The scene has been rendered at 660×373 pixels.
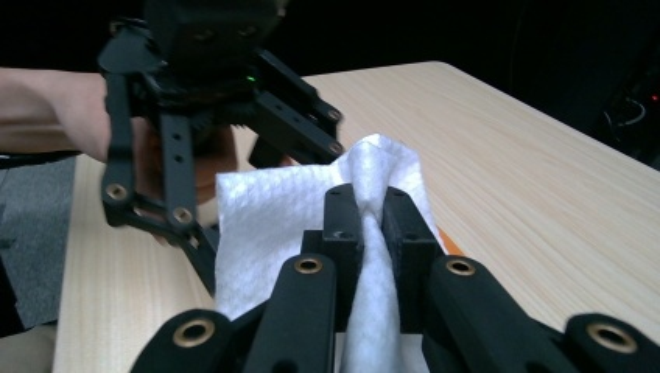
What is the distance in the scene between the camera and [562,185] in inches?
14.43

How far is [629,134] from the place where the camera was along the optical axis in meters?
1.491

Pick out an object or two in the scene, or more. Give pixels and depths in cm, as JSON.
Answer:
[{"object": "bunched white wipe", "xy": [273, 210], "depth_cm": 11.3}]

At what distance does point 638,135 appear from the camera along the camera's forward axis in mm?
1490

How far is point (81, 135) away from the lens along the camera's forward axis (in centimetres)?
17.8

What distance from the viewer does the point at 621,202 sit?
0.349 metres

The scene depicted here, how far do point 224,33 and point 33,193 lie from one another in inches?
62.43

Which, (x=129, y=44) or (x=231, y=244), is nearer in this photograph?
(x=231, y=244)

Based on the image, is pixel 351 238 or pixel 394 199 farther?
pixel 394 199

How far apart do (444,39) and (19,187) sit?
5.574 feet

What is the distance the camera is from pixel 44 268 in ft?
3.409

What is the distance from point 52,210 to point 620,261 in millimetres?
1572

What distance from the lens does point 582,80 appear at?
1380 mm

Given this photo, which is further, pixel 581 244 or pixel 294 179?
pixel 581 244

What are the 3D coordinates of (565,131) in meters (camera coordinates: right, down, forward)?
(0.327, -0.076, 0.466)

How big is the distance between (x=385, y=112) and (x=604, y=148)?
0.288m

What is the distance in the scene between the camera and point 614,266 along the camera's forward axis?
281mm

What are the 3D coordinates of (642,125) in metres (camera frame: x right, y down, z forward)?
(1.374, -0.270, 1.480)
